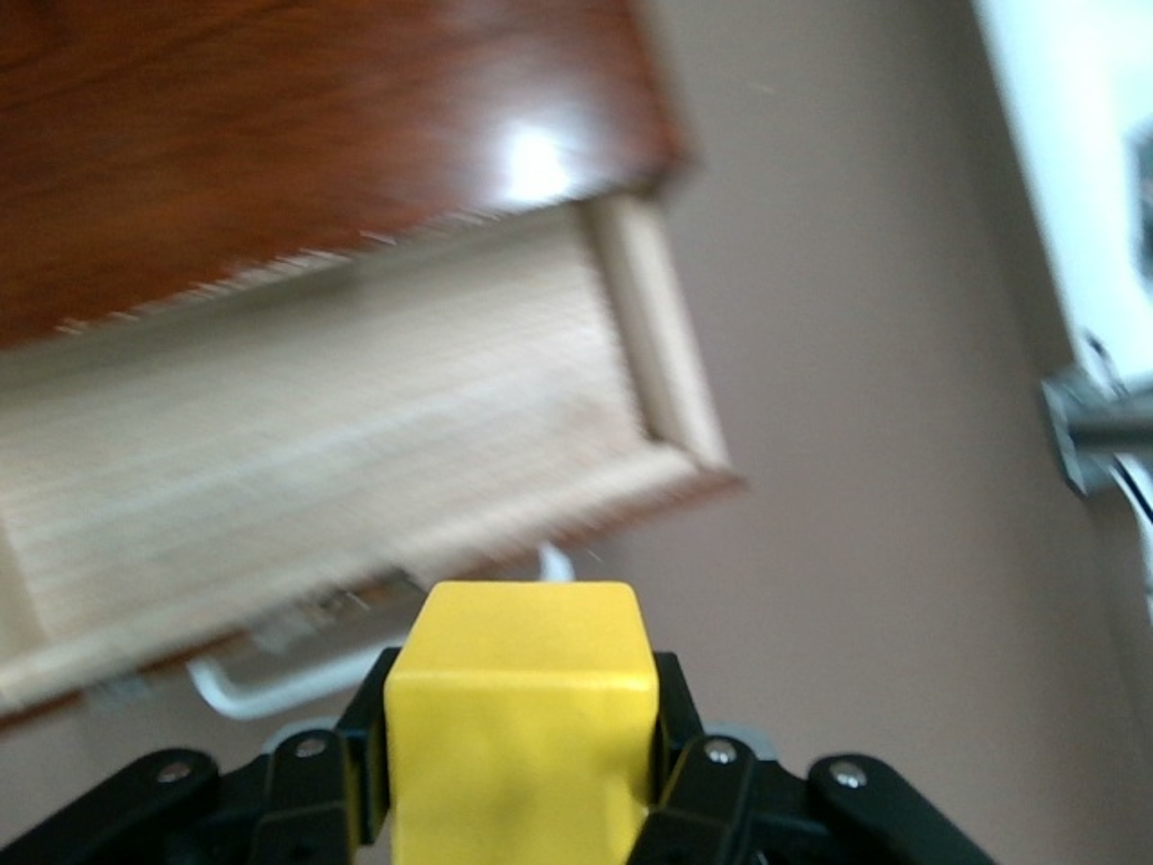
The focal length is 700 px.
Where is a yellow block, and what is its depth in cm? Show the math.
Pixel: (523, 683)
Endpoints: (388, 723), (654, 723)
Apparent size = 654 - 388 = 266 px
Real size ≈ 5.0 cm
Depth = focal length * real size / apparent size = 700 * 5.0 / 266 = 13.2 cm
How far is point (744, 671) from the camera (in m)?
0.49
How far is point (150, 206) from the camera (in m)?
0.24
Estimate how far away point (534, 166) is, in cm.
26.1
